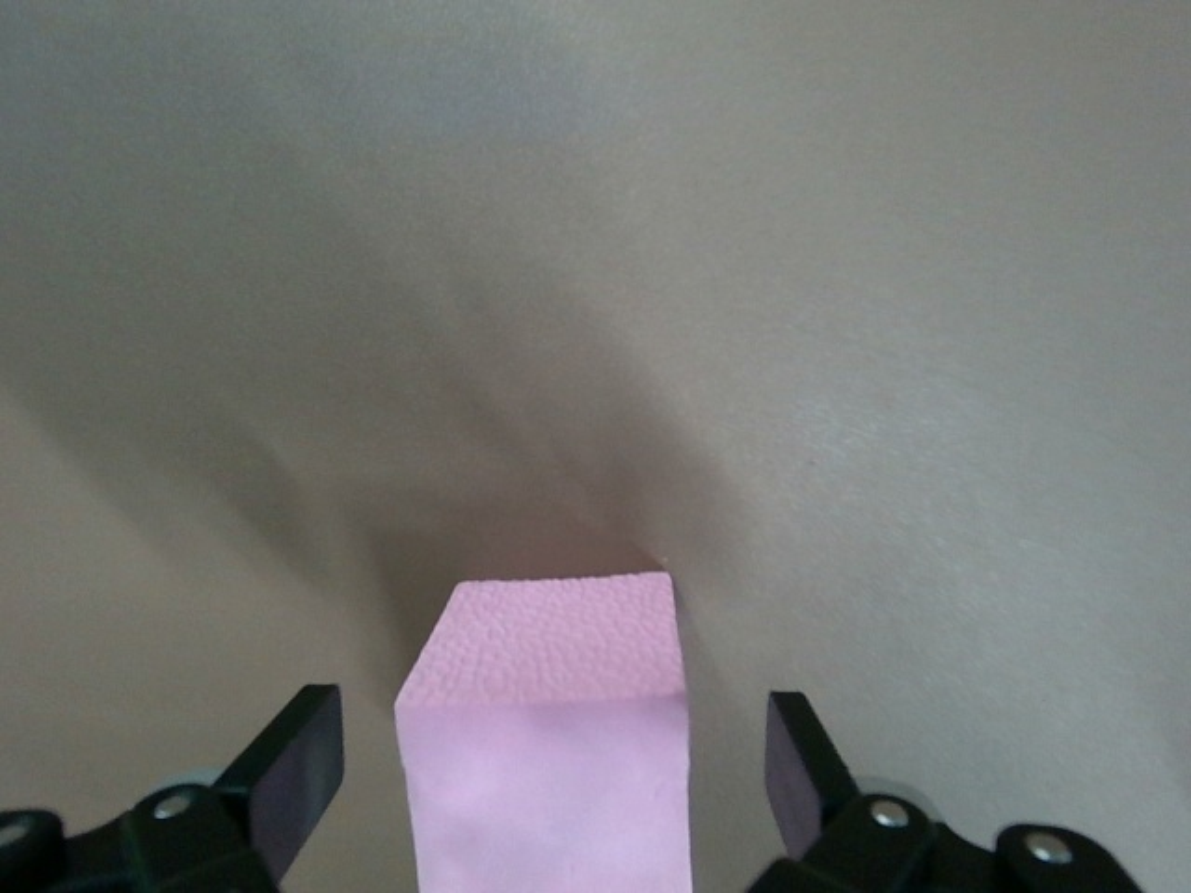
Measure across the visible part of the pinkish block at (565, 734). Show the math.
Real size ≈ 5.5 cm
Edge pixels: (399, 738), (688, 732)
Size in pixels = √((688 - 399)² + (738 - 732)²) = 289 px
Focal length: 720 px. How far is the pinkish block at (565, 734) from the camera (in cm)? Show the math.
Distance = focal length × real size / size in pixels = 720 × 5.5 / 289 = 13.7 cm
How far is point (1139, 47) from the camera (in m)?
0.160
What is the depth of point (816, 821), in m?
0.116
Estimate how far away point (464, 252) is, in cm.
17.7
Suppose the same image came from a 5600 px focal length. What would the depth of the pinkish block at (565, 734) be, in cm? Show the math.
Distance = focal length × real size / size in pixels = 5600 × 5.5 / 289 = 106.6 cm
